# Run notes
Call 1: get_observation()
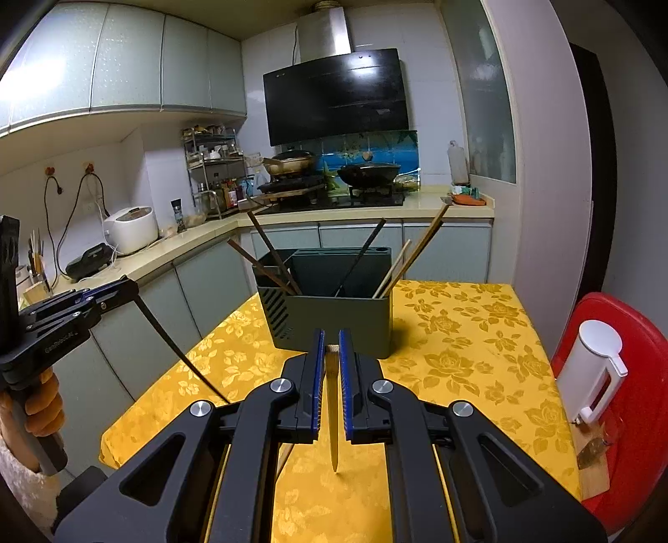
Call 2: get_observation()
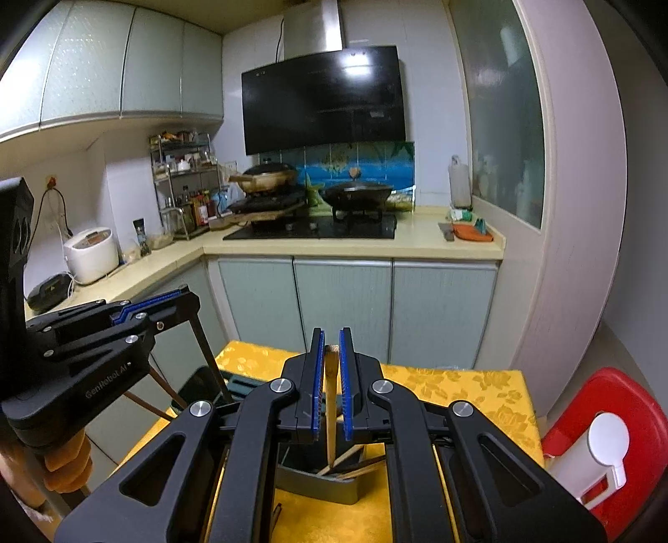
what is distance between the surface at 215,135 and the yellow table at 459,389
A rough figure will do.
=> Approximately 178 cm.
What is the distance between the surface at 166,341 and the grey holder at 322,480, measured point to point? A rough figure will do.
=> Approximately 91 cm.
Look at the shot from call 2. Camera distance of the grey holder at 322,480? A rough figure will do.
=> Approximately 19 cm.
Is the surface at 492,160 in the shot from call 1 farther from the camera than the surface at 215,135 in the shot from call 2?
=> No.
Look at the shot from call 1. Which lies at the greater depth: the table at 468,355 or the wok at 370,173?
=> The wok.
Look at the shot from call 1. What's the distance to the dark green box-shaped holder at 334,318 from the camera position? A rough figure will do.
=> Approximately 38 cm.
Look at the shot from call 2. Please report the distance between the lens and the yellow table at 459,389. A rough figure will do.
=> Approximately 40 cm.
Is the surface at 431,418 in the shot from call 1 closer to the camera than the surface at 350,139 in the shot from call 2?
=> Yes.
